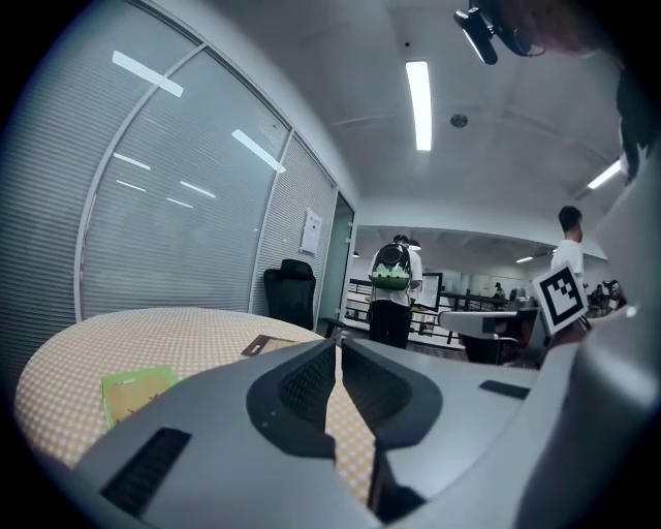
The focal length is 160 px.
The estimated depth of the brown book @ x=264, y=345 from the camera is 461 millimetres.
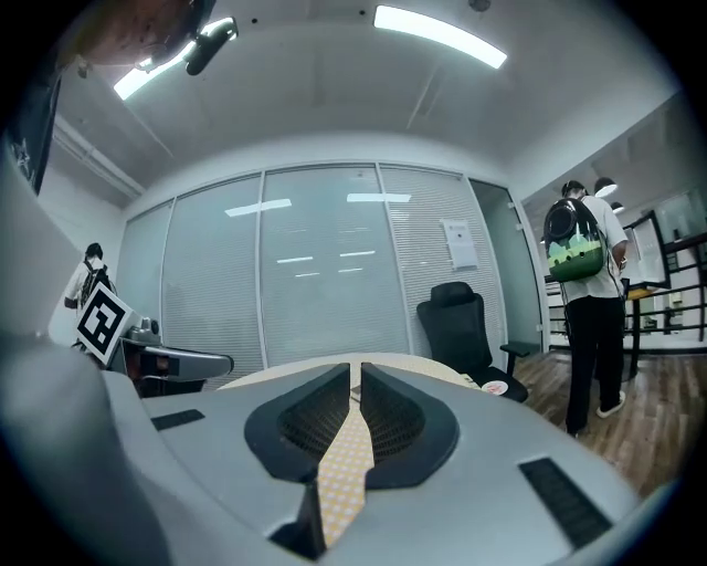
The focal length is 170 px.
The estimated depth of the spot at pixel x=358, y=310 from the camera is 1207 millimetres.
